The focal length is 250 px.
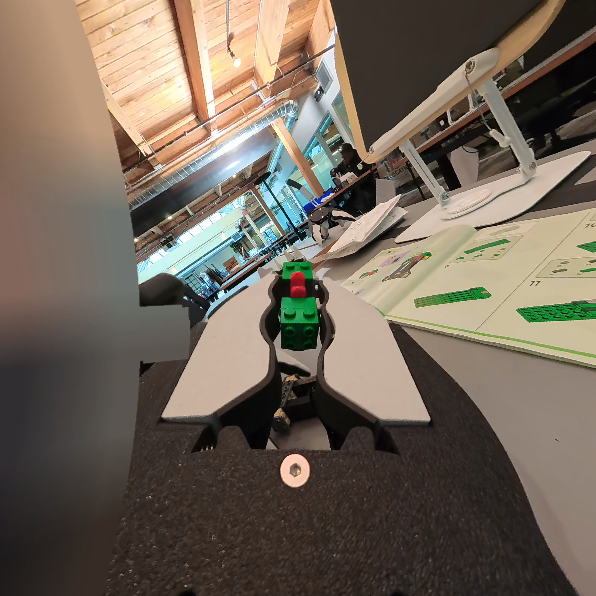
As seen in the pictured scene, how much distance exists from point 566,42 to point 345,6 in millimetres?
2365

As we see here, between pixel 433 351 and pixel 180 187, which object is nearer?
pixel 433 351

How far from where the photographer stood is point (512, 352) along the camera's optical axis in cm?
15.4

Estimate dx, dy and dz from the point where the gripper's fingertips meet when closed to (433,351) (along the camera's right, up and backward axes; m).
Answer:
(0.104, -0.051, -0.050)

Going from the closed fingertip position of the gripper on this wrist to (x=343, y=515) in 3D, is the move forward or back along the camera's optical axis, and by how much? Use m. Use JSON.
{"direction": "back", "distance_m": 0.100}

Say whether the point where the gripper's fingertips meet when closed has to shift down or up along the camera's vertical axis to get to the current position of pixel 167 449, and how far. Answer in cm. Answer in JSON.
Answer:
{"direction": "down", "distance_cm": 4.4}

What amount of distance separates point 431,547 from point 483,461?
24 millimetres

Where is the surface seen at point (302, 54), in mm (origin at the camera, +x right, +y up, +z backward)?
(89, 4797, -4926)

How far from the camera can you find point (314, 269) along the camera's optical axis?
2.425 ft

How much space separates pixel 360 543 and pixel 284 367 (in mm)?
218

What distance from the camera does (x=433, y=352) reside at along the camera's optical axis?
19.3 centimetres

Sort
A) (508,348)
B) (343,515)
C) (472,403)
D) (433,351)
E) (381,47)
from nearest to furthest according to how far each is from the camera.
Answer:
(343,515)
(472,403)
(508,348)
(433,351)
(381,47)

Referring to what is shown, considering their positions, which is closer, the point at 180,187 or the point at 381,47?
the point at 381,47

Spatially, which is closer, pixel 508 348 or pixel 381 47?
pixel 508 348

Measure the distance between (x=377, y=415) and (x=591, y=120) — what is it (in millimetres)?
4022

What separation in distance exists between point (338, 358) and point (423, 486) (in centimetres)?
3.7

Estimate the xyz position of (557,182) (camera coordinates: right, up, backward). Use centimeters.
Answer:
(30.4, 13.5, -29.2)

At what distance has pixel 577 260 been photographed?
0.180 m

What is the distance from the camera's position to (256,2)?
3311 millimetres

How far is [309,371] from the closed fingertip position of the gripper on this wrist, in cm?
14.3

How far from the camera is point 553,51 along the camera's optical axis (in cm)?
169.7

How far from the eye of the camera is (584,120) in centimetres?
248.8

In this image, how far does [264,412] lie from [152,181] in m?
5.388

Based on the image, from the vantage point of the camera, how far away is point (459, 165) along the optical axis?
2181 mm

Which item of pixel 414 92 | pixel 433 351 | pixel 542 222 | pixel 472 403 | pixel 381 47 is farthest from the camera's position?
pixel 381 47

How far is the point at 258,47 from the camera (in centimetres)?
398.0

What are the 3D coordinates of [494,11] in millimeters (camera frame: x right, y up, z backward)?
(191, 278, -243)
